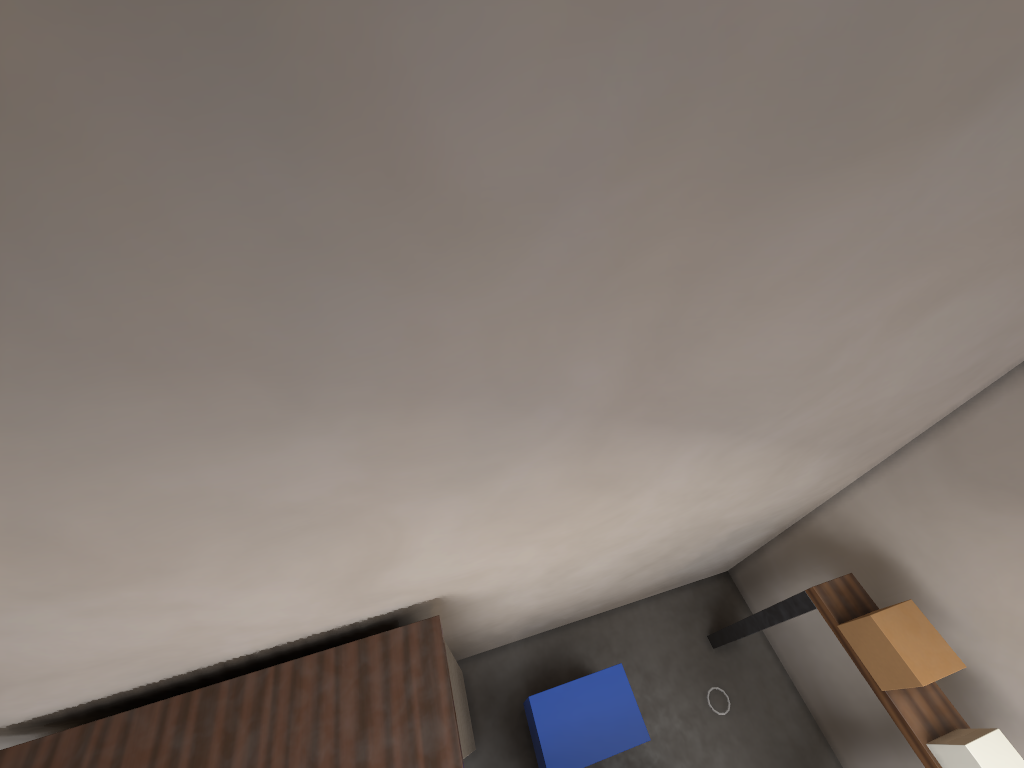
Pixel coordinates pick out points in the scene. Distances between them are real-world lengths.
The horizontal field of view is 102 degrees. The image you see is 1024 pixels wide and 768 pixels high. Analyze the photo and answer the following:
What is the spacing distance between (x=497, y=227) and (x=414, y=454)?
1.146 feet

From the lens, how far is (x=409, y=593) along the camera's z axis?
1049 mm

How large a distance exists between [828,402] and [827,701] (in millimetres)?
1846

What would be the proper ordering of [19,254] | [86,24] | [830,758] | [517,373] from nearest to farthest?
[86,24], [19,254], [517,373], [830,758]

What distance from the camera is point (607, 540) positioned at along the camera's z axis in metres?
1.196

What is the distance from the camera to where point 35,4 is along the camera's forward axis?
201mm

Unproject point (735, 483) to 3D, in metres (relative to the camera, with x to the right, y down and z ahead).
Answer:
(0.608, 0.271, 1.130)

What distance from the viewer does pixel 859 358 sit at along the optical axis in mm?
760

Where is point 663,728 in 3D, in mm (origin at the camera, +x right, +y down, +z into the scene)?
(699, 1589, 1916)

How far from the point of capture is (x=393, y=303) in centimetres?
38.8

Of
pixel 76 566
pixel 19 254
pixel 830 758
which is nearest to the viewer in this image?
pixel 19 254

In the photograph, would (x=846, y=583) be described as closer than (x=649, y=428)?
No

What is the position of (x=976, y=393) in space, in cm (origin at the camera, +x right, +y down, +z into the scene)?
(126.7, 2.6, 113.3)

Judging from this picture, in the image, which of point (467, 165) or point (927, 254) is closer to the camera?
point (467, 165)

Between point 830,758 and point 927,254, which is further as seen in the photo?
point 830,758

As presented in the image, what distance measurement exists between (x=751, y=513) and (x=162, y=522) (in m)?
1.608

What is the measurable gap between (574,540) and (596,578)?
549 millimetres

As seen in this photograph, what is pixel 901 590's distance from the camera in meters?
1.442

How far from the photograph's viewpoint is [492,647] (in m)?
2.063

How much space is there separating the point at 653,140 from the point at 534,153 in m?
0.102

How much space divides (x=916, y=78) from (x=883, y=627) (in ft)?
4.890

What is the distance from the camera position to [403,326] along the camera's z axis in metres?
0.411

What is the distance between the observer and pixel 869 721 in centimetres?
166.9
